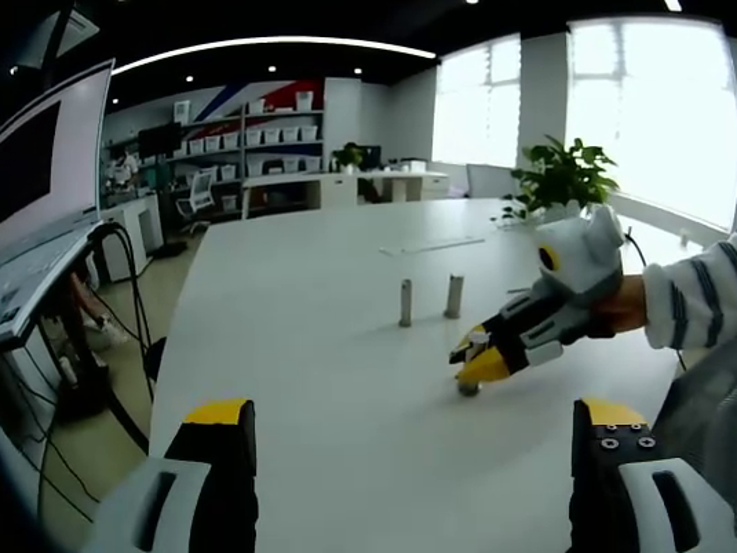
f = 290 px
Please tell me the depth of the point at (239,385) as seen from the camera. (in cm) ~28.1 centimeters
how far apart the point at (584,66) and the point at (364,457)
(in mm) ~3228 millimeters
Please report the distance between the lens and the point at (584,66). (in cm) ~163.5 centimeters
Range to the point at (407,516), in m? ~0.154 meters
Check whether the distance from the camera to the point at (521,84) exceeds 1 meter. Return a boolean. true
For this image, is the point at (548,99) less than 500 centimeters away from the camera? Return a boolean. true
